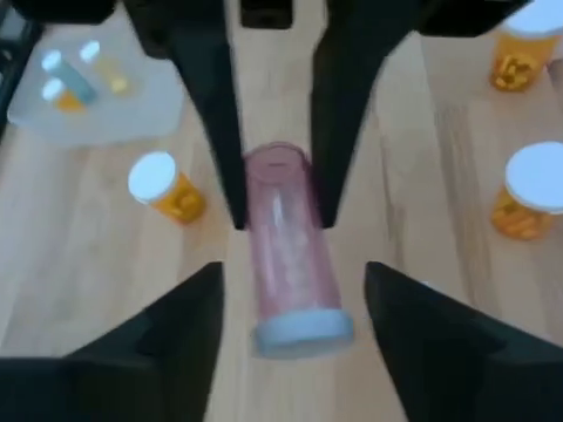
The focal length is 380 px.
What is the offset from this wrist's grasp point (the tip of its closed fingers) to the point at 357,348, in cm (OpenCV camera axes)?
(5.0, 8.1, 16.9)

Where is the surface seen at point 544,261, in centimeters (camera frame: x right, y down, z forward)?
(18.3, 3.6, 27.2)

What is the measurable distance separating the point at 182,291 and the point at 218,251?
0.849ft

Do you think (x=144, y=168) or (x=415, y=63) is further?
(x=415, y=63)

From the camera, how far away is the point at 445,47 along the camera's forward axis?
1.203ft

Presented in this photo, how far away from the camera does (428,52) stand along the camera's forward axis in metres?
0.37

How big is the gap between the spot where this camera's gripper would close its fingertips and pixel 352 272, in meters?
0.20

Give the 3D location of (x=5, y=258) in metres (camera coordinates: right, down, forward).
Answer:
(-0.309, 0.053, 0.404)

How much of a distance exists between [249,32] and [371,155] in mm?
226

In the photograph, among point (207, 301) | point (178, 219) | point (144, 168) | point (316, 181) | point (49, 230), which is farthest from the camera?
point (49, 230)

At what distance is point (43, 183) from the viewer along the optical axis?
436mm

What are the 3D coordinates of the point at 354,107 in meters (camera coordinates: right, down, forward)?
(0.021, -0.030, 0.112)

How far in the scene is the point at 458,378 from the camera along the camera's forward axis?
6.6 cm

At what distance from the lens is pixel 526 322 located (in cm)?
26.0

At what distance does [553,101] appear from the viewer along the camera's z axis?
0.32 meters

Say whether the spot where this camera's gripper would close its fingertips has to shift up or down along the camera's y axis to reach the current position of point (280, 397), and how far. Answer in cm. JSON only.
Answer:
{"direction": "down", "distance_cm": 11.8}

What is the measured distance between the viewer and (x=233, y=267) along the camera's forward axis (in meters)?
0.33

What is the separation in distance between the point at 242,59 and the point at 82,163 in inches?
8.72

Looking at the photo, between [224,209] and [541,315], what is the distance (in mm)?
257

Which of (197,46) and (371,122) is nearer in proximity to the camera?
(197,46)

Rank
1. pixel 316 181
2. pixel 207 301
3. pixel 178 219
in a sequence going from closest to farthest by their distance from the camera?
pixel 207 301, pixel 316 181, pixel 178 219

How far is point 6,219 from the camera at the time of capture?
429 mm

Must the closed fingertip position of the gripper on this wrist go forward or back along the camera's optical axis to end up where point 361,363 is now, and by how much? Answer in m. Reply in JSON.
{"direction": "forward", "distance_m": 0.164}

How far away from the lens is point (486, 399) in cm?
5.9

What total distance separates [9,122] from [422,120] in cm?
52.7

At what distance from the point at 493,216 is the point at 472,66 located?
0.491 ft
